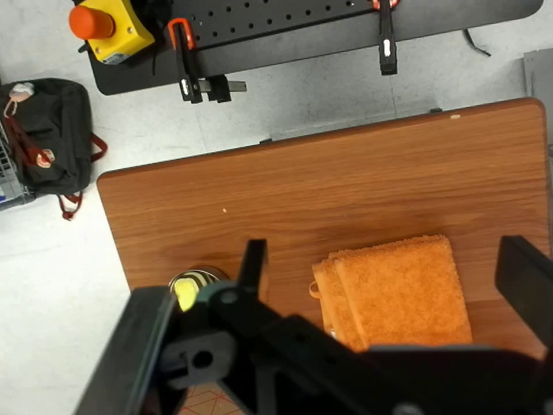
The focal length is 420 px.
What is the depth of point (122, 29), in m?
0.522
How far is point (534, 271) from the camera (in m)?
0.137
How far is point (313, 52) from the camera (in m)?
0.541
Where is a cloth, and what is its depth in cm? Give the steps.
Position in the image: (406, 294)
Edge pixels: (321, 312), (461, 287)
Apparent size = sqrt((461 - 321)**2 + (312 - 287)**2) = 142 px
Real size ~ 18.0 cm
Distance from the camera = focal length * real size / apparent size = 420 * 18.0 / 142 = 53.2 cm
